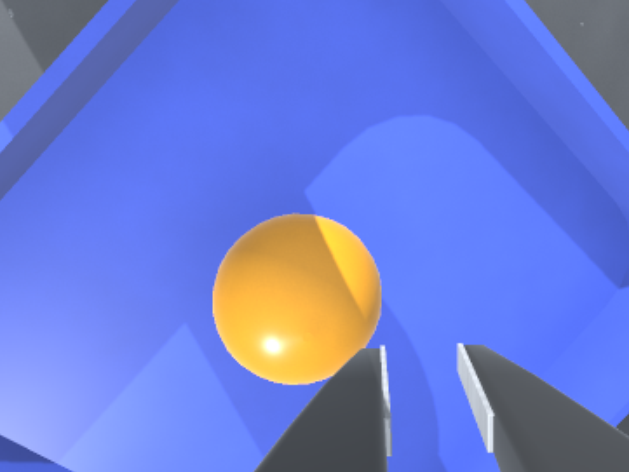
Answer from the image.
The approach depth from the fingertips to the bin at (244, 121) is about 12 centimeters.
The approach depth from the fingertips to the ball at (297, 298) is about 6 centimeters.
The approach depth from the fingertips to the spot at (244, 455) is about 13 centimeters.
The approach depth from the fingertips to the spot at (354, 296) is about 7 centimeters.
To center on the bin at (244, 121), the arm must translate left.
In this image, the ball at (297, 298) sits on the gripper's left.
